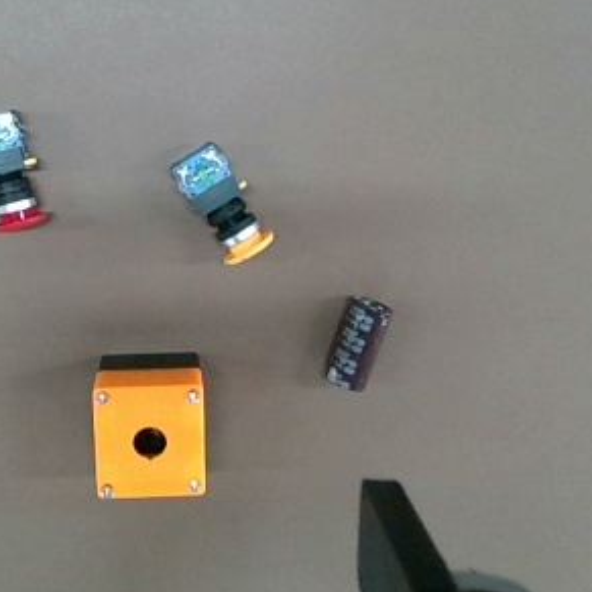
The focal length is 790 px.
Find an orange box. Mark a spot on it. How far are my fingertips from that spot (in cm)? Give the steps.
Where the fingertips would meet: pixel (136, 499), depth ≈ 16.4 cm
Orange box: pixel (149, 397), depth ≈ 51.2 cm
Ahead = object depth - fingertip depth = 51.2 - 16.4 = 34.8 cm
Right of the fingertips ≈ -1.4 cm
Down from the fingertips ≈ 6.0 cm
Straight-line distance = √(ahead² + right² + down²) = √(34.8² + (-1.4)² + 6.0²) = 35.3 cm
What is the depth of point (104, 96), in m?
0.53
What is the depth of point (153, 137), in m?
0.54
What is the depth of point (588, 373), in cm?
58.4
